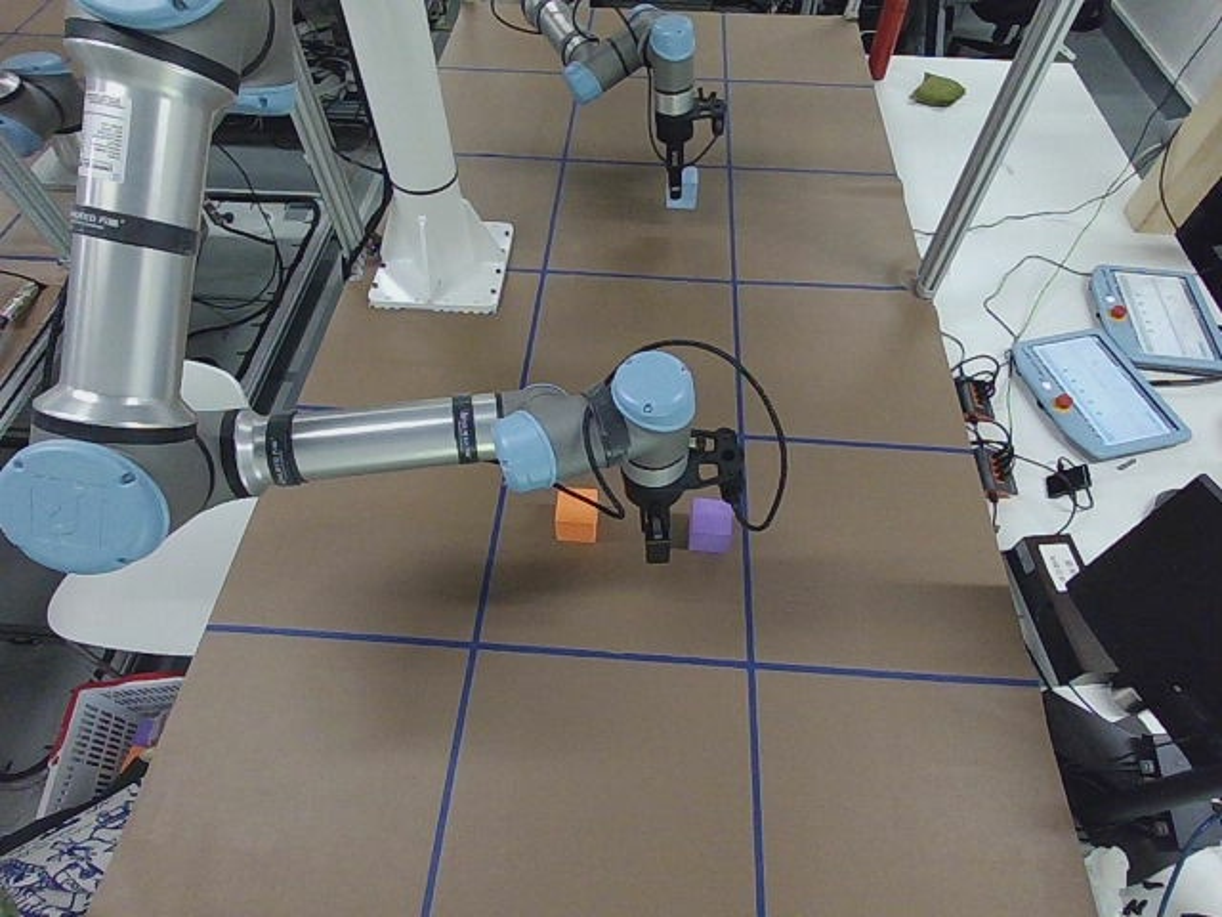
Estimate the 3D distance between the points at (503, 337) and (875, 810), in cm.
99.0
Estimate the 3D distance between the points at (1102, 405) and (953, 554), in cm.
55.9
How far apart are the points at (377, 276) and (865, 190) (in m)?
1.117
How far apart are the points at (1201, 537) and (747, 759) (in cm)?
59.0
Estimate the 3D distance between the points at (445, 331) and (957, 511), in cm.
97.4
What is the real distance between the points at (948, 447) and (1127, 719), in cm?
47.8
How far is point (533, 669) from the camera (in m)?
1.001
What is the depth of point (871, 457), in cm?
121.1
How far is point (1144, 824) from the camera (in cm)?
95.7
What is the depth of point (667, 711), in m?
0.966
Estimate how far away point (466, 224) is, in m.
1.371
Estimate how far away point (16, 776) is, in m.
1.580
